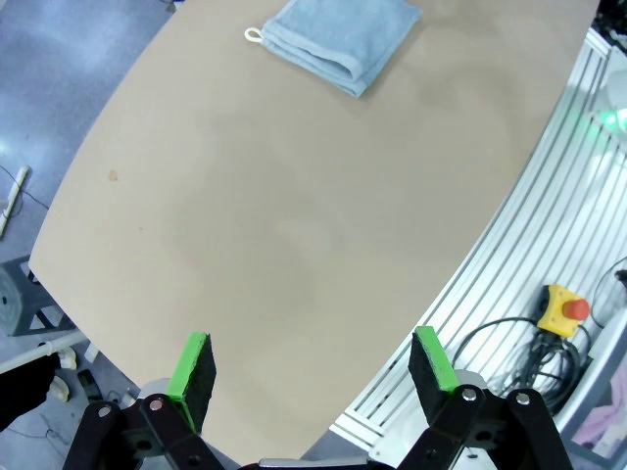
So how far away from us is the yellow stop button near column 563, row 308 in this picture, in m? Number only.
0.501
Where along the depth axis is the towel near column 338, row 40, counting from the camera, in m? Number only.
0.458
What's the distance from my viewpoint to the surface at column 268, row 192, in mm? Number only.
474
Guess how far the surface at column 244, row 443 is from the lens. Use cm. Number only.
48.3
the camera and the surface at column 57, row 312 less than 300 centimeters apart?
Yes
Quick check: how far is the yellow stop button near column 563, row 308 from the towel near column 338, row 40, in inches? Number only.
22.5
